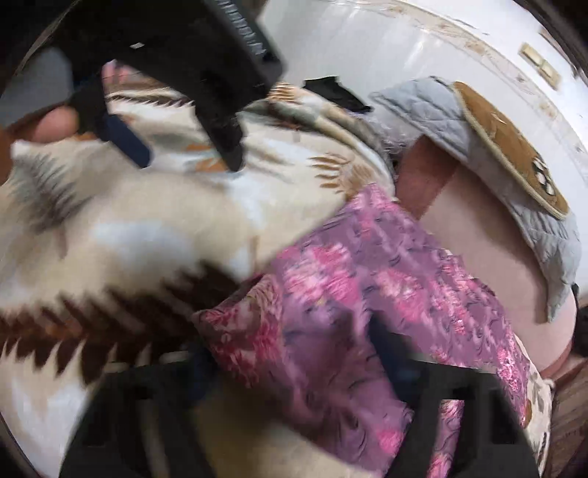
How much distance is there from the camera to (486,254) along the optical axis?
0.336 metres

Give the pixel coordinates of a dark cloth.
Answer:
[334,92]

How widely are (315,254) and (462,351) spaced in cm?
16.8

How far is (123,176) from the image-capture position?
121mm

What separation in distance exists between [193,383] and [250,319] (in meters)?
0.039

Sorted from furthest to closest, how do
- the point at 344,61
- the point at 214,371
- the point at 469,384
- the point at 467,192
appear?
1. the point at 344,61
2. the point at 467,192
3. the point at 214,371
4. the point at 469,384

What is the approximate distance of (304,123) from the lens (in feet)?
0.985

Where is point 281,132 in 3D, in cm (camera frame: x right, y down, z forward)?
(-2.1, -15.3, 26.5)

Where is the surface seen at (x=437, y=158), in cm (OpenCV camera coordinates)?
(26.8, -17.7, 34.4)

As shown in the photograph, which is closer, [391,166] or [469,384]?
[469,384]

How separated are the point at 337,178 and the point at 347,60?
652mm

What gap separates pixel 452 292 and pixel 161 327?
26.4 cm

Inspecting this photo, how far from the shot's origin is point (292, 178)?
20.7 cm

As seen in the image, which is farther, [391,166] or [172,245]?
[391,166]

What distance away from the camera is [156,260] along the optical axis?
103mm

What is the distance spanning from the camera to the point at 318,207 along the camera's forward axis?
196mm

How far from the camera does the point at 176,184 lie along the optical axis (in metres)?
0.140

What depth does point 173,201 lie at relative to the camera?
0.129 m
